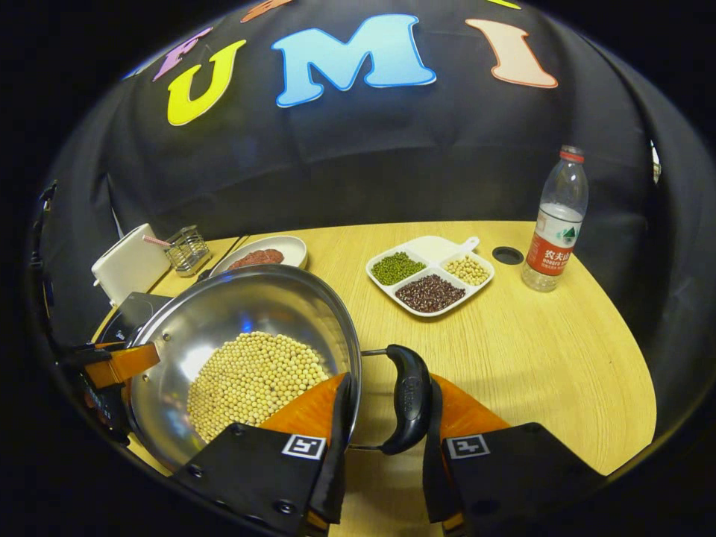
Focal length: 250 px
### Depth comparison between the spot at pixel (235,297) and the spot at pixel (497,174): which is farther?
spot at pixel (497,174)

### Find the depth of the spot at pixel (309,357). Measure in m. A rough figure will do.
0.21

### I want the depth gap: how far behind the spot at pixel (535,353) is the spot at pixel (491,147) in m? A rough figure will do.
0.20

### Pick the farther one: the spot at pixel (484,152) or the spot at pixel (186,305).
spot at pixel (484,152)

### Please determine how far apart the spot at pixel (309,357) and the spot at pixel (235,297) are. Measure in m. A rough figure will do.
0.12

### how far the spot at pixel (497,174) from the spot at pixel (186,305)
Measure in m. A rough figure will do.
0.62

